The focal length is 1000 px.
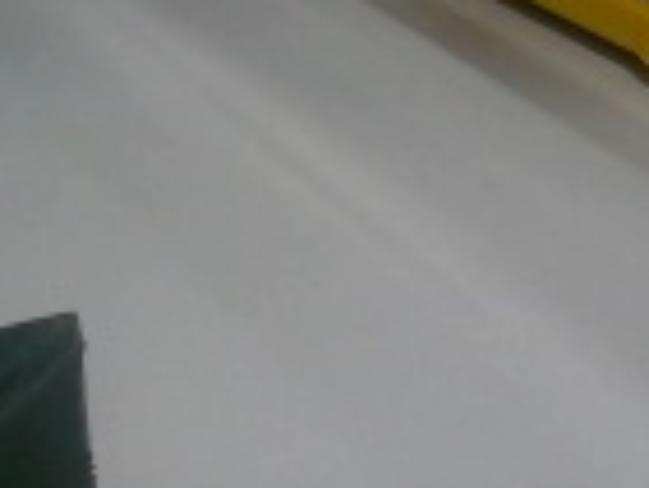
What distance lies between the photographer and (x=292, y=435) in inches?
8.38

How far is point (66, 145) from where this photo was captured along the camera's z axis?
308 millimetres

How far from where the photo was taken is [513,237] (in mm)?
278

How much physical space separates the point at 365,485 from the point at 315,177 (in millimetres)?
120

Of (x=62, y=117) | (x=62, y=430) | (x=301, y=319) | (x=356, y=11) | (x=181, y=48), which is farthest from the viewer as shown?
(x=356, y=11)

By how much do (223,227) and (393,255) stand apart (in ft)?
0.154

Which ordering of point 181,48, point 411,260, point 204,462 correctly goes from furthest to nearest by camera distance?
1. point 181,48
2. point 411,260
3. point 204,462

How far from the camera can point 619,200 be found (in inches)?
11.71

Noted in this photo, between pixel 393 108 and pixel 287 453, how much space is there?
16.1 centimetres

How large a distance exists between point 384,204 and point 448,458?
98mm

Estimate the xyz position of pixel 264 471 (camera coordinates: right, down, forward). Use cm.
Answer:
(-1.2, 4.7, 20.4)

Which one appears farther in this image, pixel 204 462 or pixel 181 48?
pixel 181 48

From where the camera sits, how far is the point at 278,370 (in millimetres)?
229

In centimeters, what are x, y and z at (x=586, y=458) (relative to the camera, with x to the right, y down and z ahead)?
(5.7, 4.6, 20.9)

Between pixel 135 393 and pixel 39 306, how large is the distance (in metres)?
0.040

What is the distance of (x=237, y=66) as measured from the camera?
14.11 inches

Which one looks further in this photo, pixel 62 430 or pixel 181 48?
pixel 181 48

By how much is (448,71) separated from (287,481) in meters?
0.202

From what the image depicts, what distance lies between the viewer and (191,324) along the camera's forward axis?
241 mm

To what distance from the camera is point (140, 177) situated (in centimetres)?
29.5

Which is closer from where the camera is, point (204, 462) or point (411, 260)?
point (204, 462)

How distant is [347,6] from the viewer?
408 millimetres

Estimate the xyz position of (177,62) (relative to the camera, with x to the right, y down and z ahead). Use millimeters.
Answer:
(-50, -63, 358)
